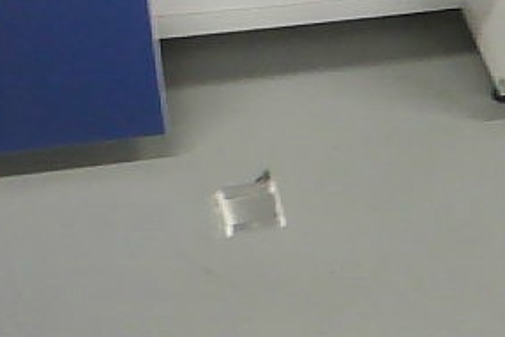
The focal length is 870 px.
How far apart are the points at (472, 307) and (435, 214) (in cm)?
21.1
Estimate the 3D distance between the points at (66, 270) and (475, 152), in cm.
81.8
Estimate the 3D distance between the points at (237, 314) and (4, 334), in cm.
40.0
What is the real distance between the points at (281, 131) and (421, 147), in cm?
28.3
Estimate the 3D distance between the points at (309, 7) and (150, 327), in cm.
80.8
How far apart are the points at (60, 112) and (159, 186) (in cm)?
25.4
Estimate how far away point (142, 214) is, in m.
1.634
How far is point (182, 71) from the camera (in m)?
1.901
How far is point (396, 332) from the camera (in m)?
1.469
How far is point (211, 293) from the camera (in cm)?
152.8
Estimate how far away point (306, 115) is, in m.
1.800
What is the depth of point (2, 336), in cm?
148.4
